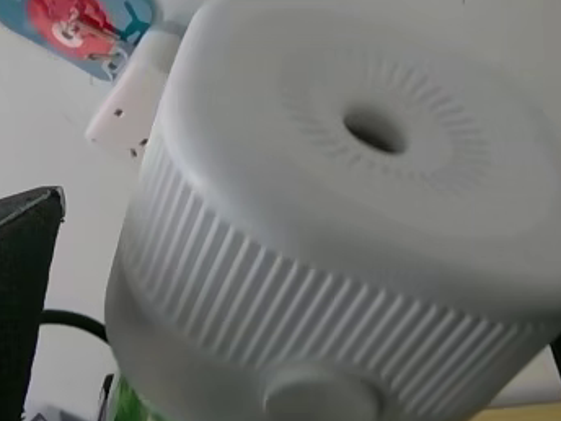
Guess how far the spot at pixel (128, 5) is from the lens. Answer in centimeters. 26.8
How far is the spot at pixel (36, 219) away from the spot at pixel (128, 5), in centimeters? 21.0
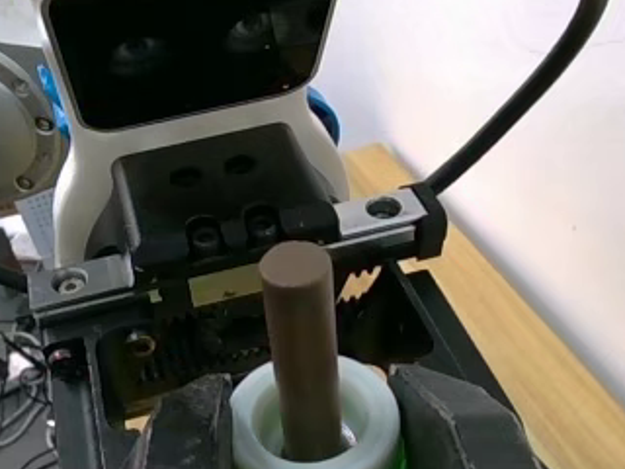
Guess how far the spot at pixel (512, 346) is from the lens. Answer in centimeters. 43.4
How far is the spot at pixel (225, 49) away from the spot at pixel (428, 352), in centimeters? 6.2
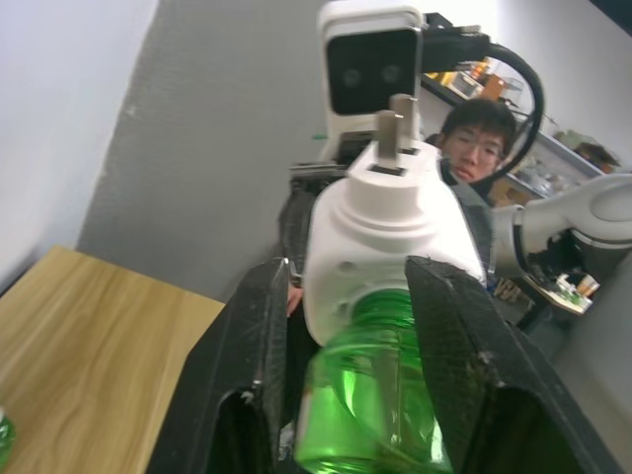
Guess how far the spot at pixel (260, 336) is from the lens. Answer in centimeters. 6.6
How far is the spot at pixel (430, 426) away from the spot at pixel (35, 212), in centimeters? 51.7
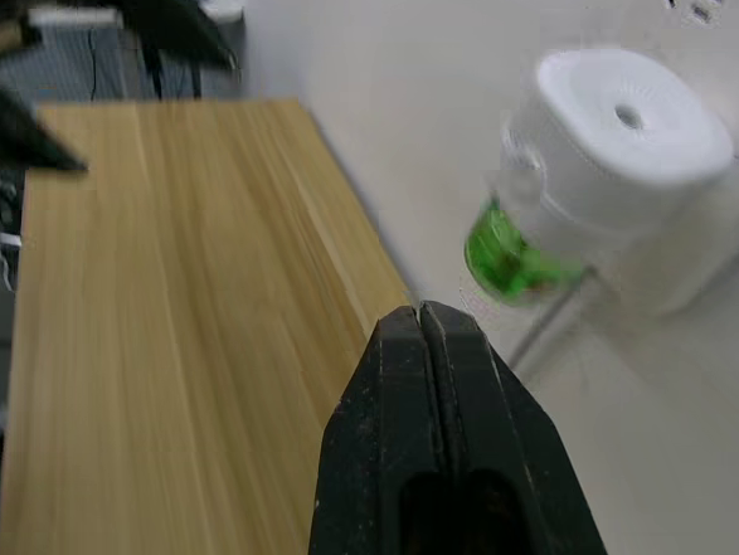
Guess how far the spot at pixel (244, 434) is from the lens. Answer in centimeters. 32.3
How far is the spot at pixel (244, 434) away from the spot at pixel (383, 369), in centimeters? 28.2
